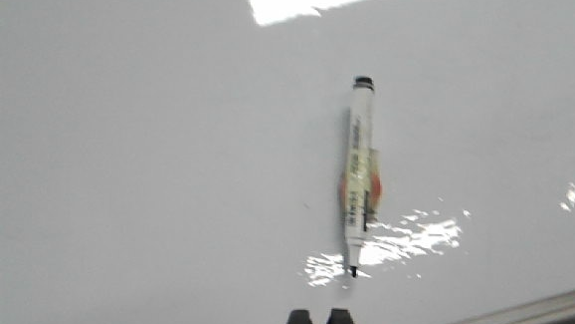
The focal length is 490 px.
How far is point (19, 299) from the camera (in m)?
0.324
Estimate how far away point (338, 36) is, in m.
0.372
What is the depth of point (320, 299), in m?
0.342
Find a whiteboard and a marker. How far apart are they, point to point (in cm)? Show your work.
Whiteboard: at (173, 118), depth ≈ 35.1 cm
Marker: at (361, 182), depth ≈ 33.4 cm
Gap in the image plane ≈ 14.1 cm
Depth gap = 35.1 - 33.4 = 1.7 cm
Total distance = √(gap in the image plane² + depth gap²) = √(14.1² + 1.7²) = 14.2 cm
